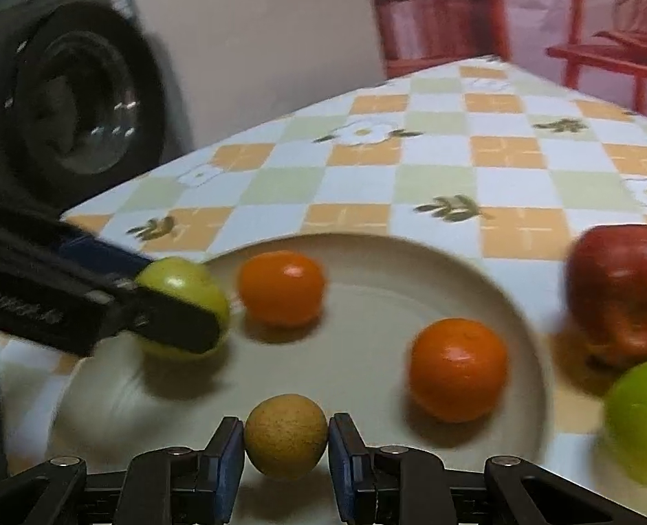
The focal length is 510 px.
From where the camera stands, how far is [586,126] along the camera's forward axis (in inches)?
15.66

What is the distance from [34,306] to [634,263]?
8.07 inches

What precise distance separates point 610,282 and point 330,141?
0.296m

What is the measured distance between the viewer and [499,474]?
0.275ft

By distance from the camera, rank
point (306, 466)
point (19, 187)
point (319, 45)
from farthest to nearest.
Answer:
point (319, 45) → point (19, 187) → point (306, 466)

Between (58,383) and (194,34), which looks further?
(194,34)

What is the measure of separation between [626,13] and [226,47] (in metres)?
0.901

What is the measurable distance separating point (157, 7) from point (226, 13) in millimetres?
189

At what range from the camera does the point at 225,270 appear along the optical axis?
26.3 cm

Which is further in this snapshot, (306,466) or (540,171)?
(540,171)

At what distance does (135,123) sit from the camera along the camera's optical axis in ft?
3.733

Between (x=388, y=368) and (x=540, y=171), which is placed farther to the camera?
(x=540, y=171)

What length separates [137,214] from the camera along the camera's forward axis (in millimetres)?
385

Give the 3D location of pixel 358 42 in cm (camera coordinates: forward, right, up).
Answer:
(108.7, 8.4, 49.7)

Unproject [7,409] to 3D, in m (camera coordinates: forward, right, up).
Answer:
(0.238, -0.175, -0.079)

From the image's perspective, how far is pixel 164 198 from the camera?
397 mm

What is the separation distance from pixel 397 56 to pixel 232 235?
59.8cm

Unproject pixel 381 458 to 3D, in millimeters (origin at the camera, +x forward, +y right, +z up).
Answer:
(101, 13, -40)

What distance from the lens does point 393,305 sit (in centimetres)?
24.3

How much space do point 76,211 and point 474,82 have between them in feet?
1.369

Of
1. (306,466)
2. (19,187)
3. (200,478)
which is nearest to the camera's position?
(200,478)

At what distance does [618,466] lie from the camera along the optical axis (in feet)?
0.523

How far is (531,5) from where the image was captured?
2.263 ft
